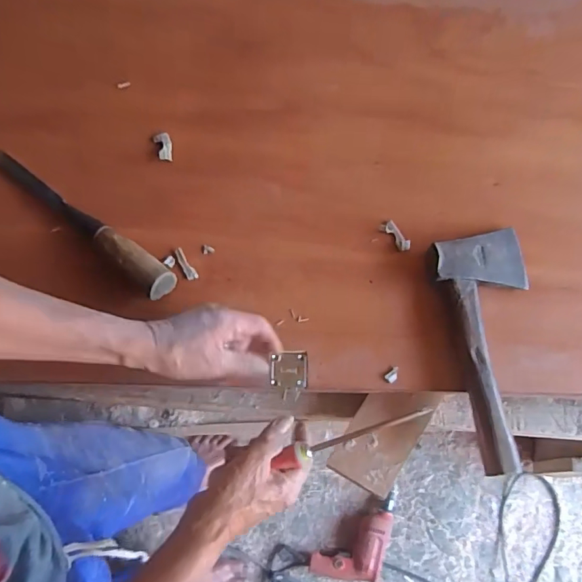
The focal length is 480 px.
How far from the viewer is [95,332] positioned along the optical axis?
1.448ft

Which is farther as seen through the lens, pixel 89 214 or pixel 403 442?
pixel 89 214

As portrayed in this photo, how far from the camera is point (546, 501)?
114.3cm

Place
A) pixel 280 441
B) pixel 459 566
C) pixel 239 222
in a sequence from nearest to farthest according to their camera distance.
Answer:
pixel 280 441
pixel 239 222
pixel 459 566

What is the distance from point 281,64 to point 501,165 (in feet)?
1.048

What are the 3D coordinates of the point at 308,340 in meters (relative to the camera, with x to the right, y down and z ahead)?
(0.022, 0.059, 0.557)

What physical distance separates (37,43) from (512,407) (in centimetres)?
77.5

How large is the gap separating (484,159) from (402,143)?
0.107 meters

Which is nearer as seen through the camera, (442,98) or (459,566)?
(442,98)

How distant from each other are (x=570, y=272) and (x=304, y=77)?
16.83 inches

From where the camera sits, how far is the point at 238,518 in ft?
1.362

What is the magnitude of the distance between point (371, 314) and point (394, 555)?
843mm

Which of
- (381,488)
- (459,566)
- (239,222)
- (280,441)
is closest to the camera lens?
(280,441)

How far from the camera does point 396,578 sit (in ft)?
3.555

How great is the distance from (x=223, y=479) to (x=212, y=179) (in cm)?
37.0

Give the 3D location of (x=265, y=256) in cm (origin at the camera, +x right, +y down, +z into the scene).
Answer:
(-2.7, -3.8, 59.3)

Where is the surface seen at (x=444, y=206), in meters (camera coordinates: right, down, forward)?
(0.196, -0.104, 0.613)

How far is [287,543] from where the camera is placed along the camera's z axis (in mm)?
1121

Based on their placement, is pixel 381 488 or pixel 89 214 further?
pixel 89 214

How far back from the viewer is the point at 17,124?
0.664 metres

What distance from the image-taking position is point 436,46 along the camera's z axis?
69.5 cm

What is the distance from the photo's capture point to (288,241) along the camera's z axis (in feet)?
1.965

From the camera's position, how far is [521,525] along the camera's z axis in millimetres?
1108
